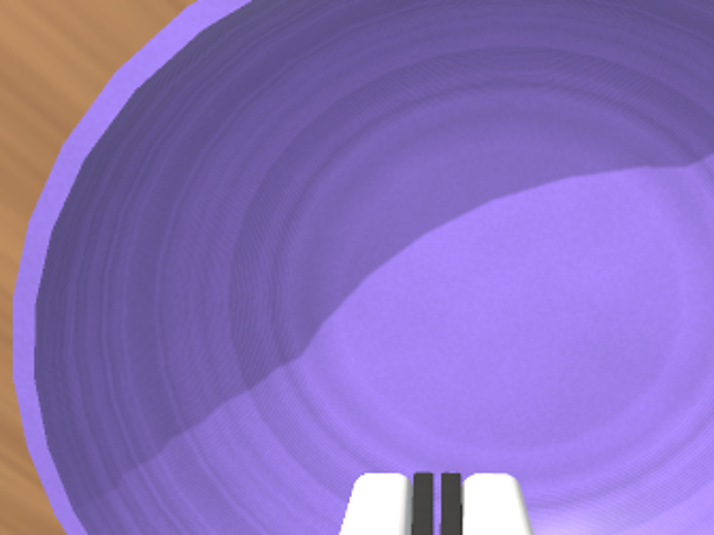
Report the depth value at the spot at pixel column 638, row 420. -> The camera is 185 mm from the spot at pixel column 638, row 420.
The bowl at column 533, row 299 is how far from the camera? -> That's 177 mm.
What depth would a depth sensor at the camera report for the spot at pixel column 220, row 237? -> The spot at pixel column 220, row 237 sits about 170 mm away.
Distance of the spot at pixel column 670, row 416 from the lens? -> The depth is 183 mm.
